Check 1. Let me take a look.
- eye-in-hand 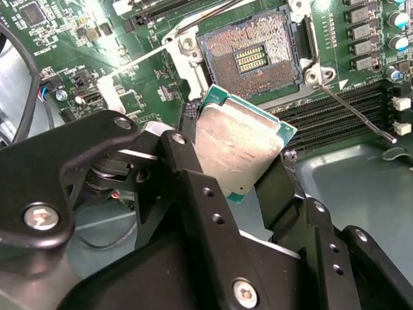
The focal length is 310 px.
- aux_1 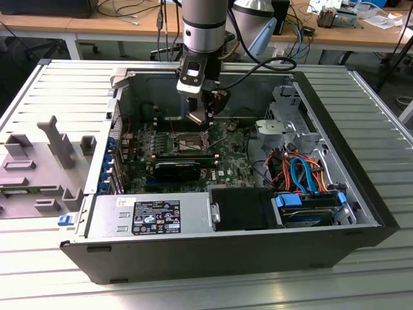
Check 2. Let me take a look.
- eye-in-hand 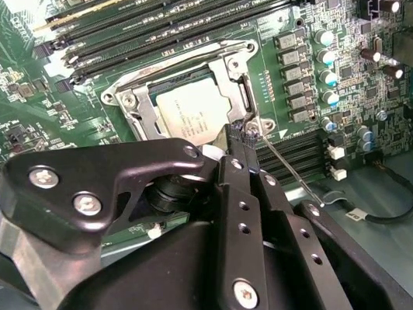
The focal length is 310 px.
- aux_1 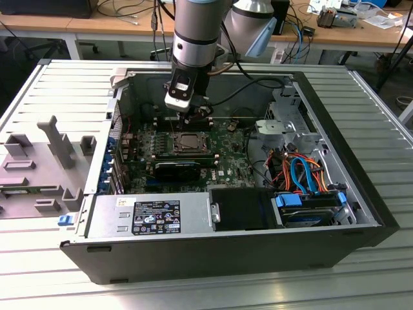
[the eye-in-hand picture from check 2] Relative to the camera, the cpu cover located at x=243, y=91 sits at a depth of 19.8 cm.
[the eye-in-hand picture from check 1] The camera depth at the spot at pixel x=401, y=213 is 18.3 cm.
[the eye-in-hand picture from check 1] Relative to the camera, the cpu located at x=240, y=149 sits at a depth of 14.7 cm.
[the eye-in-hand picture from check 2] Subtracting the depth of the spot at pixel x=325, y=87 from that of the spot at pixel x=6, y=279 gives -12.5 cm.
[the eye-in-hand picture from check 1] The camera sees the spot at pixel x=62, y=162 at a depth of 8.0 cm.
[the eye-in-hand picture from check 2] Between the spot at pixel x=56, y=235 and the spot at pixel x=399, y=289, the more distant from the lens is the spot at pixel x=399, y=289.
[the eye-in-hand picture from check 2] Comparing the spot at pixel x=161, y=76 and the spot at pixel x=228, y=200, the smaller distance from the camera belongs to the spot at pixel x=228, y=200.
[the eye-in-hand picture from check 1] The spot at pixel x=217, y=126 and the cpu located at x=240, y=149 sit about 1.6 cm from each other.
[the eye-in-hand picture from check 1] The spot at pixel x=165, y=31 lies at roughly 19.6 cm from the camera.
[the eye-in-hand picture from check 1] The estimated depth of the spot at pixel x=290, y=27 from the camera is 19.1 cm.
